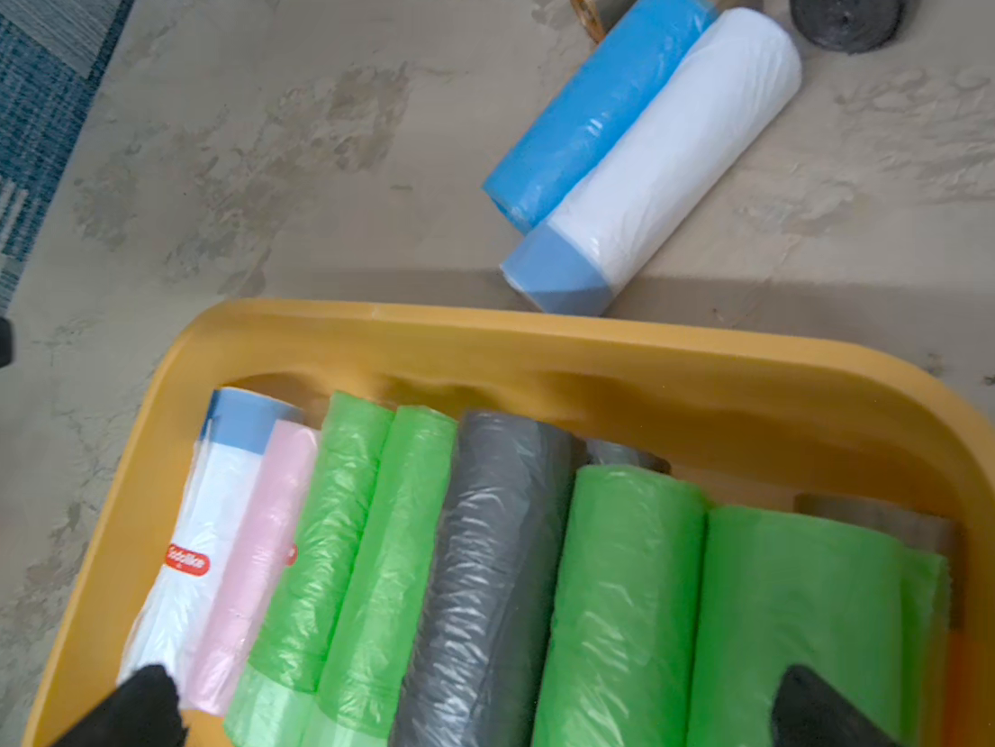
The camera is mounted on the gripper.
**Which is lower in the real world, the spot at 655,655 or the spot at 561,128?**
The spot at 561,128 is lower.

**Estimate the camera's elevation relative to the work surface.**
It's 264 millimeters up.

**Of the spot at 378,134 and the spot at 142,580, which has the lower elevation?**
It's the spot at 378,134.

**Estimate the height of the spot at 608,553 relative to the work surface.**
Its height is 84 millimeters.

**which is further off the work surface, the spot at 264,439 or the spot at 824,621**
The spot at 824,621 is higher.

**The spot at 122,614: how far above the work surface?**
Its height is 53 millimeters.

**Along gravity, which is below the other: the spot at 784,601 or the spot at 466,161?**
It's the spot at 466,161.

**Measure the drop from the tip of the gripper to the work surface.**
The tips are 168 millimeters up.

